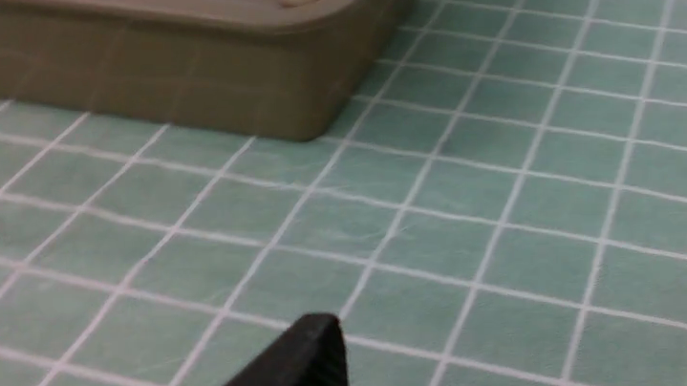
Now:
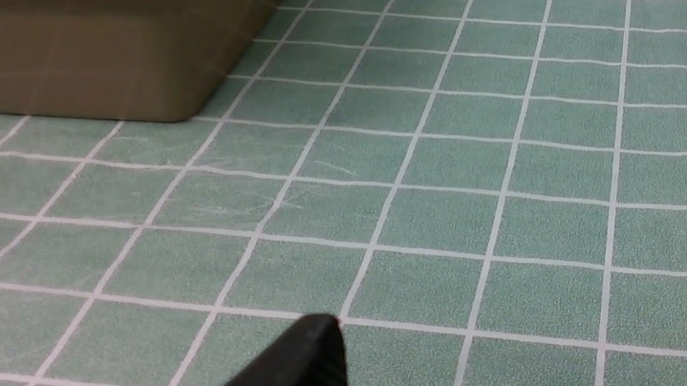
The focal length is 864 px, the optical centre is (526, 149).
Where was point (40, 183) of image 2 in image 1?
[178, 194]
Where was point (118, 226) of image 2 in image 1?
[246, 244]
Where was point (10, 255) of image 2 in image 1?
[149, 265]
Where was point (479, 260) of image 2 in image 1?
[576, 309]
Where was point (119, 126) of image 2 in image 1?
[251, 141]
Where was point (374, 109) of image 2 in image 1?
[483, 141]
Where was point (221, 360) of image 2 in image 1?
out of view
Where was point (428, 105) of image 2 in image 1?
[536, 141]
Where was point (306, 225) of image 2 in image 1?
[415, 257]
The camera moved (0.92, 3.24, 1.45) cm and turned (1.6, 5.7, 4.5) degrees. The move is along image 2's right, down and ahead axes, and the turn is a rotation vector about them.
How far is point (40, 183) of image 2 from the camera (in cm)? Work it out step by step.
Same point in image 1: (178, 194)
Lens distortion: small
With the camera's turn undone = (178, 194) rotated by (-1.6, -5.7, -4.5) degrees = (79, 253)
Shift in y = 253 - 183 = 70 px
Pixels from centre = 253 - 149 = 104 px
Depth = (focal length * move down - pixels from centre * move ahead) / shift = (864 * 3.24 - 104 * 1.45) / 70 = (2799.36 - 150.8) / 70 = 2648.56 / 70 = 37.8 cm
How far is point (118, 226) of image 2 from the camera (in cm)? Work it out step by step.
Same point in image 1: (246, 244)
Lens distortion: small
With the camera's turn undone = (246, 244) rotated by (-1.6, -5.7, -4.5) degrees = (156, 299)
Shift in y = 299 - 226 = 73 px
Pixels from centre = 299 - 149 = 150 px
Depth = (focal length * move down - pixels from centre * move ahead) / shift = (864 * 3.24 - 150 * 1.45) / 73 = (2799.36 - 217.5) / 73 = 2581.86 / 73 = 35.4 cm
